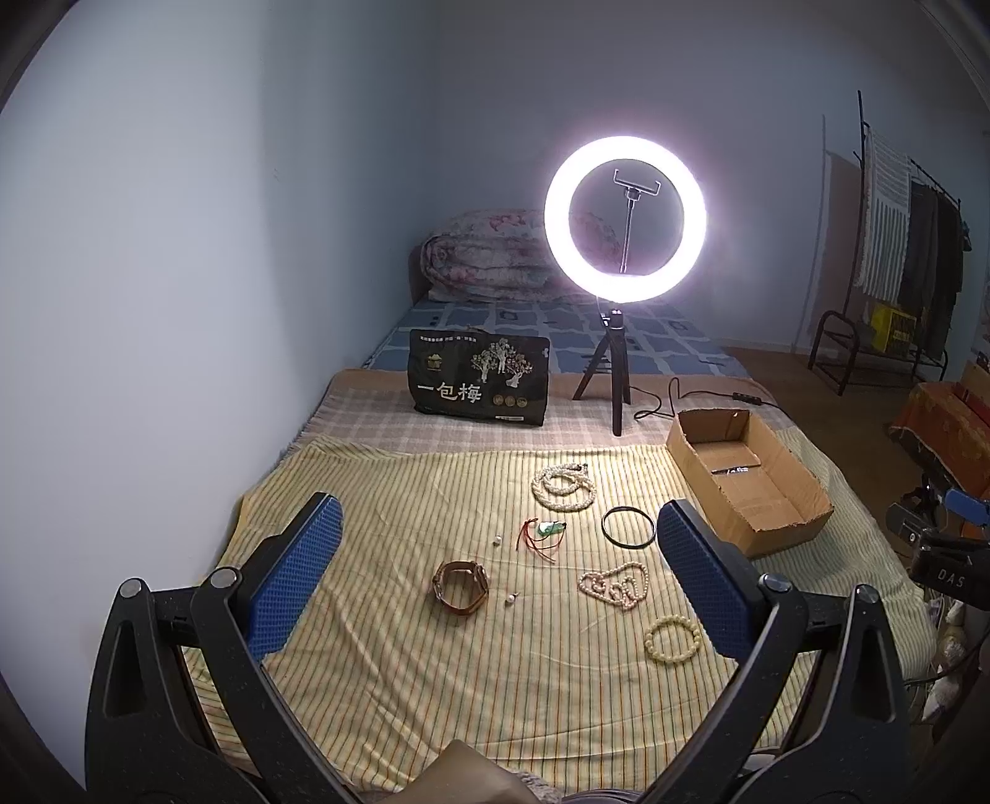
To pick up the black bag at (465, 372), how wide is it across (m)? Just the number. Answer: 0.146
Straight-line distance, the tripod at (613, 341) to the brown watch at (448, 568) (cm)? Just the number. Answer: 43.3
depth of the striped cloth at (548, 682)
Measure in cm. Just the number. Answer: 27.0
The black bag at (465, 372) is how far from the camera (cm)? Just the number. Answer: 63.2
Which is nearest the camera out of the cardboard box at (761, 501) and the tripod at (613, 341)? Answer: cardboard box
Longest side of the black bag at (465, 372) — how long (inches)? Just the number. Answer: 9.4
